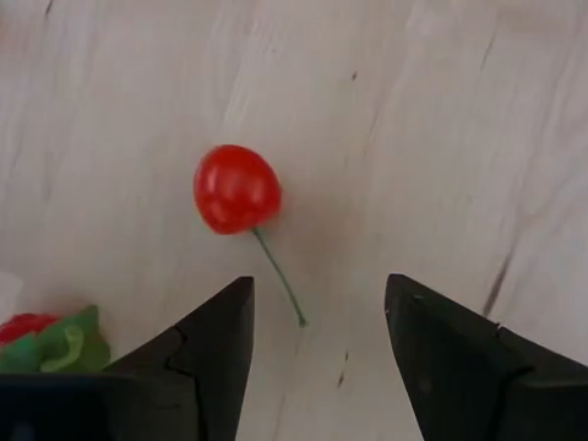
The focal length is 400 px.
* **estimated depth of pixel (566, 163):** 12.7 cm
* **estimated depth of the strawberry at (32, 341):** 9.7 cm
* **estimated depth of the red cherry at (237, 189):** 10.3 cm
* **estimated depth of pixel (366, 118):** 12.4 cm
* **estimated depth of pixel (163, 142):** 12.2 cm
